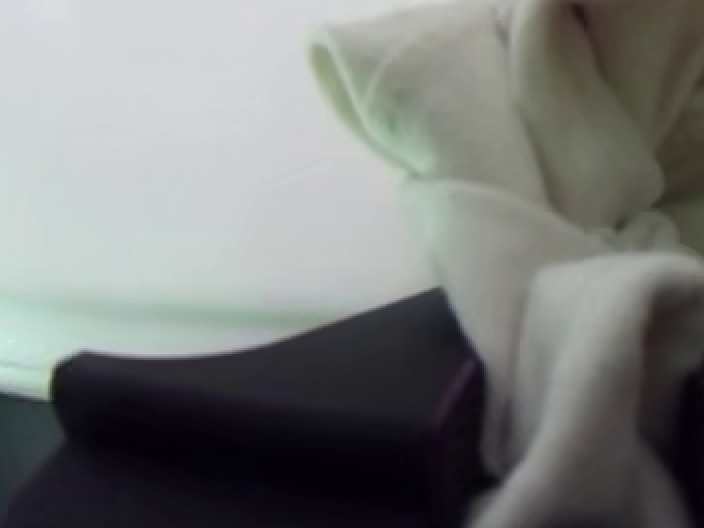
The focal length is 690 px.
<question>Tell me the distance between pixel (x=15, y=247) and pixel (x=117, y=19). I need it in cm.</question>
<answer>The distance is about 48.4 cm.</answer>
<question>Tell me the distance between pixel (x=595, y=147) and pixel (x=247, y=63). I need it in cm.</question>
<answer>The distance is about 33.6 cm.</answer>
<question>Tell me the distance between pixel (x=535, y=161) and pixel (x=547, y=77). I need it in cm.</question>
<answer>The distance is about 1.1 cm.</answer>
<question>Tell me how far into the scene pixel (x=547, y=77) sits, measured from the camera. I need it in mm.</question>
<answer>About 81 mm from the camera.</answer>
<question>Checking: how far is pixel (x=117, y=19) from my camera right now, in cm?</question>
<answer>Estimated at 35.6 cm.</answer>
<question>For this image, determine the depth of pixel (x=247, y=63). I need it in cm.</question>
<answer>Close to 39.0 cm.</answer>
